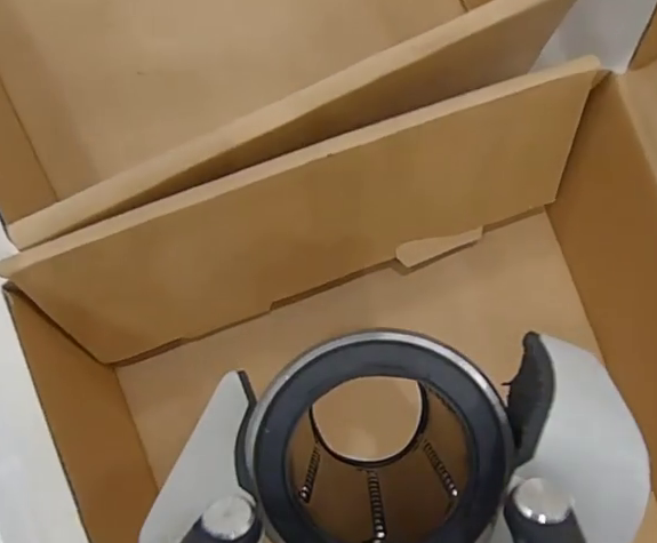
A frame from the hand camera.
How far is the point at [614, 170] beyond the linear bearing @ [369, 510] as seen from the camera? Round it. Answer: approximately 8 cm
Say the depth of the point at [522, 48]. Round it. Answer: approximately 21 cm
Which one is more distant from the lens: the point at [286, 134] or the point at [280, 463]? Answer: the point at [286, 134]
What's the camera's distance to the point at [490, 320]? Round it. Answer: approximately 23 cm
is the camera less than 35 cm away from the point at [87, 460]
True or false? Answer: true
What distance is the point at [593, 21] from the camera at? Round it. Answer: approximately 19 cm
